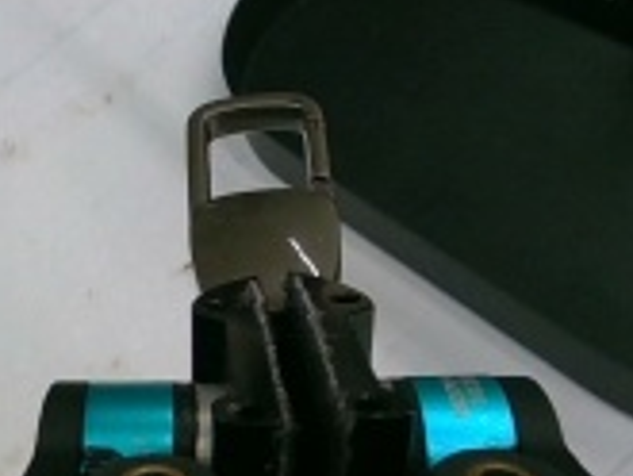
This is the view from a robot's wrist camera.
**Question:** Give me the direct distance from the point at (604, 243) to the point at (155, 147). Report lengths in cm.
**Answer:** about 18.9 cm

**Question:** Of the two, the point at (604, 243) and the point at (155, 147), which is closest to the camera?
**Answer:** the point at (604, 243)

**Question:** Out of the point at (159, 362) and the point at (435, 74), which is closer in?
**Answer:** the point at (159, 362)

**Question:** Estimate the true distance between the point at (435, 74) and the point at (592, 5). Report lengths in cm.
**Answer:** about 7.0 cm

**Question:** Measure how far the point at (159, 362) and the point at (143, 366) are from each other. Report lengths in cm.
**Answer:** about 0.6 cm

